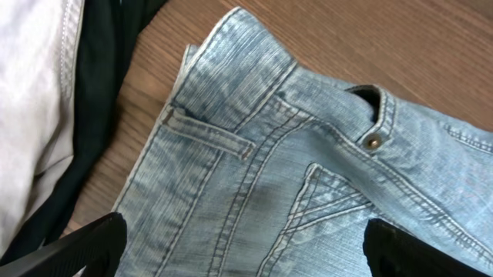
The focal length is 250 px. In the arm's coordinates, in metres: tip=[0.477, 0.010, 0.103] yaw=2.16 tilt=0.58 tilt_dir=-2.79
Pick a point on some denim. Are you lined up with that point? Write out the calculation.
Denim: pixel (260, 183)
Spot straight below the gripper: (226, 197)
Offset right in the picture ≈ 0.027 m
Offset up in the picture ≈ 0.011 m
Picture right, in the arm's axes = (cos(yaw), sin(yaw)) = (cos(2.16), sin(2.16)) = (-0.556, 0.831)
Picture up, in the arm's axes = (-sin(yaw), cos(yaw)) = (-0.831, -0.556)
Move = offset right × picture right + offset up × picture up = 0.027 × (-0.556, 0.831) + 0.011 × (-0.831, -0.556) = (-0.024, 0.016) m
New position = tip + move = (0.477, 0.010) + (-0.024, 0.016) = (0.453, 0.026) m
Length of the move = √((-0.024)² + 0.016²) = 0.029 m
Lined up (within 0.02 m)? 0.029 ≥ 0.02, so no
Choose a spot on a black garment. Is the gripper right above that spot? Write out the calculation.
Black garment: pixel (115, 20)
Spot straight below the gripper: (226, 197)
Offset right in the picture ≈ -0.082 m
Offset up in the picture ≈ 0.124 m
Picture right, in the arm's axes = (cos(yaw), sin(yaw)) = (cos(2.16), sin(2.16)) = (-0.556, 0.831)
Picture up, in the arm's axes = (-sin(yaw), cos(yaw)) = (-0.831, -0.556)
Move = offset right × picture right + offset up × picture up = -0.082 × (-0.556, 0.831) + 0.124 × (-0.831, -0.556) = (-0.057, -0.137) m
New position = tip + move = (0.477, 0.010) + (-0.057, -0.137) = (0.420, -0.127) m
Length of the move = √((-0.057)² + (-0.137)²) = 0.148 m
Lined up (within 0.02 m)? 0.148 ≥ 0.02, so no
